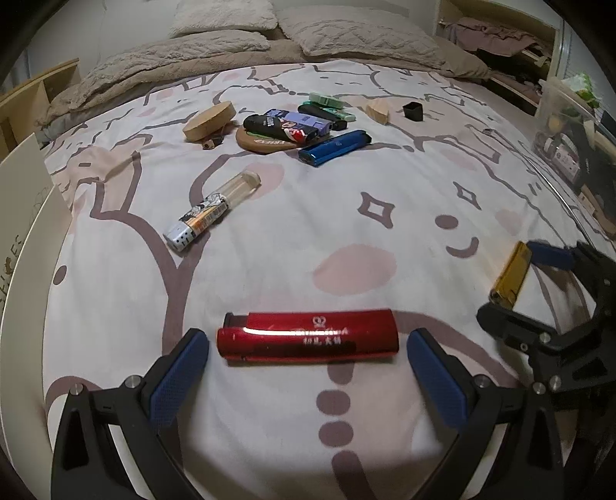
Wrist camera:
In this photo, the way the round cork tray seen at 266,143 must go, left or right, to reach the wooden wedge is right.
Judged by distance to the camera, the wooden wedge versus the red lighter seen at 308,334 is farther.
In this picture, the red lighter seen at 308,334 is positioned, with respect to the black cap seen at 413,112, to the left.
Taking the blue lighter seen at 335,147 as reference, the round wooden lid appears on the left side in the photo.
